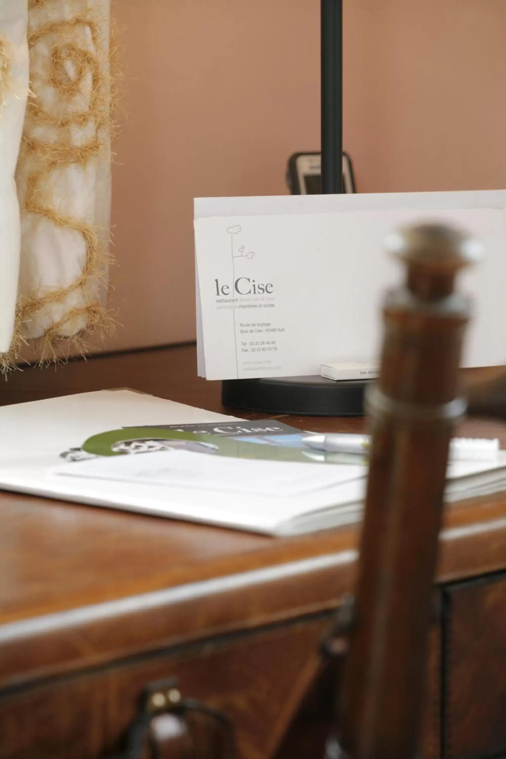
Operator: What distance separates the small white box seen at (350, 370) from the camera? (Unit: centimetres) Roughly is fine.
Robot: The small white box seen at (350, 370) sits about 96 centimetres away.
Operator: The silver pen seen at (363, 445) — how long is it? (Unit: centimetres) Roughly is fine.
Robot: Roughly 11 centimetres.
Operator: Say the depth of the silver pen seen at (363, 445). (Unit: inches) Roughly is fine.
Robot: It's about 31 inches away.
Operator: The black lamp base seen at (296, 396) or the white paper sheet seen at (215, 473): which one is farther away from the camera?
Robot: The black lamp base, I'd say.
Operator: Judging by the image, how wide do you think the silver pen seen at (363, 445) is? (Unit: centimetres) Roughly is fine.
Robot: My estimate is 1 centimetre.
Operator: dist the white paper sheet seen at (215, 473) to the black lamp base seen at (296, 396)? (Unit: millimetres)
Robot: That's roughly 215 millimetres.
